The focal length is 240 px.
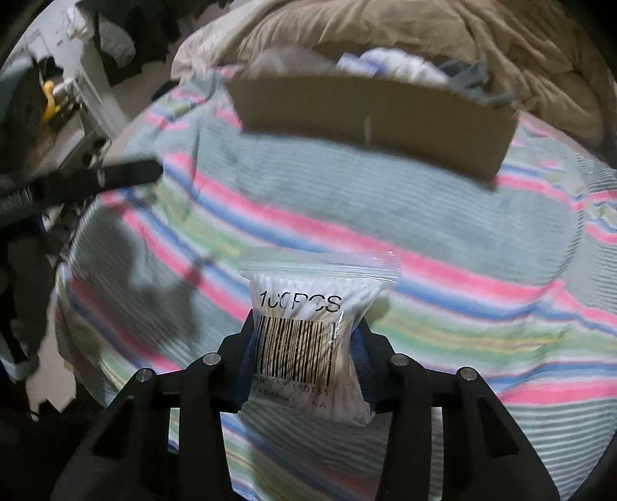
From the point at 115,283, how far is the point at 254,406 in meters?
0.148

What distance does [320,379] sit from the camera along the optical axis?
9.0 cm

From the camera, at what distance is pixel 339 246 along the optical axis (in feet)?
0.536

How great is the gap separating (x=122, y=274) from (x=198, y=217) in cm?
8.8

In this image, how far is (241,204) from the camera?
0.198m

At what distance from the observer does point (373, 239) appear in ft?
0.509

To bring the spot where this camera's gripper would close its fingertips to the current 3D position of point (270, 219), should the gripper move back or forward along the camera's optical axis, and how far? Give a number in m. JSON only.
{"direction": "forward", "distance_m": 0.057}

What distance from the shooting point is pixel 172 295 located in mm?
168

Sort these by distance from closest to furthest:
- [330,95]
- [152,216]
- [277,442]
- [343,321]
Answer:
[343,321], [277,442], [330,95], [152,216]

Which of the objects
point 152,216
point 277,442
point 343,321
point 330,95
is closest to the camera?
point 343,321

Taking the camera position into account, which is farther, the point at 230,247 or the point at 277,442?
the point at 230,247

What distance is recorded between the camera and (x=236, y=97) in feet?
0.624

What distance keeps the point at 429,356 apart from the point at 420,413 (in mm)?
82

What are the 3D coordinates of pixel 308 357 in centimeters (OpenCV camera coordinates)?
(0.1, 4.4, 9.3)

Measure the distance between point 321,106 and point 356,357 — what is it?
17.7 cm

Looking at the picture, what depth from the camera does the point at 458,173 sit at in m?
0.148

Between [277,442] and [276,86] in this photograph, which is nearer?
[277,442]

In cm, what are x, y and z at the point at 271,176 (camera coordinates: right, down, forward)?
(-2.8, -6.4, 19.1)

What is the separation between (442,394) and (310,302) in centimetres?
6.5

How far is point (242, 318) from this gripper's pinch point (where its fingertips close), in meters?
0.058

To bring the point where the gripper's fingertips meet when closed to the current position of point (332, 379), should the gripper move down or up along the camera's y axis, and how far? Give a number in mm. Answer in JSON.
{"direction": "down", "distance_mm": 17}

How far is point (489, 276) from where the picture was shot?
12.0 centimetres

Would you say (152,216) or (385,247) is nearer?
(385,247)

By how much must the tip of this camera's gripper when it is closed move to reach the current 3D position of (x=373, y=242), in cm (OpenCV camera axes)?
(4.4, -4.3, 2.6)

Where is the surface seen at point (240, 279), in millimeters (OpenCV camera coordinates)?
(-49, 21, 175)

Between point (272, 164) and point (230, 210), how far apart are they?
5.5cm

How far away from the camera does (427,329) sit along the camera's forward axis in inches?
5.00
